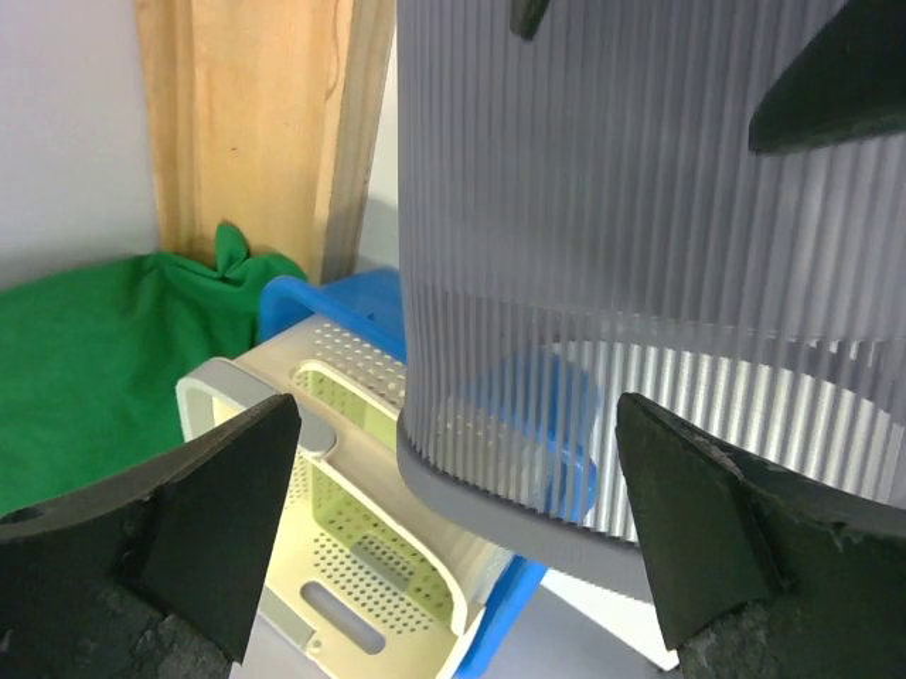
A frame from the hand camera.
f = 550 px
Estimate the straight-line distance from the gripper tips to the blue plastic tub at x=363, y=303.

327 millimetres

